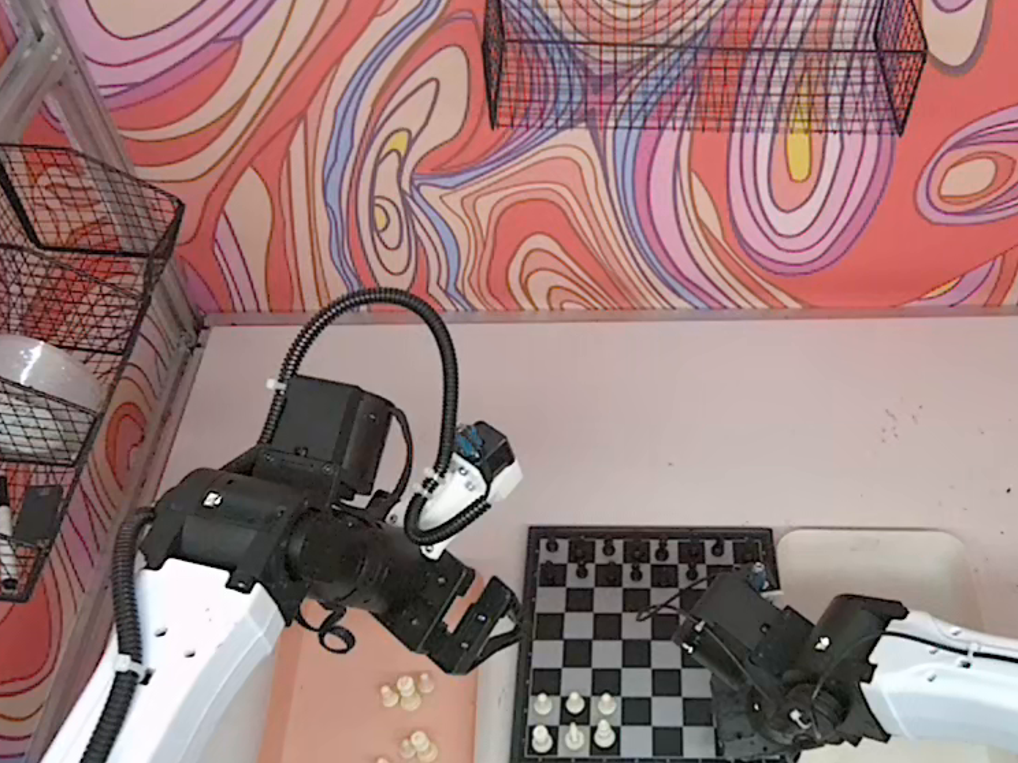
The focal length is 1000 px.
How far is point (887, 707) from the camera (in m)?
0.587
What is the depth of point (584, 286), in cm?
124.8
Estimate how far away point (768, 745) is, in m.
0.769
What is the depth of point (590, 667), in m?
0.923
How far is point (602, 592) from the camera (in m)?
0.969
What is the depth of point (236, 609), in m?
0.477
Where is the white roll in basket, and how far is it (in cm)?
(2, 393), 70.6 cm
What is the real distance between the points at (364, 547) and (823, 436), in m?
0.643
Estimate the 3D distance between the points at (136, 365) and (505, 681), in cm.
59.3
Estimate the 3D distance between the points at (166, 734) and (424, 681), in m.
0.481
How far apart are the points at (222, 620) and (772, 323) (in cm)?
90.5
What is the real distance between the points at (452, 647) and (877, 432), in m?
0.635
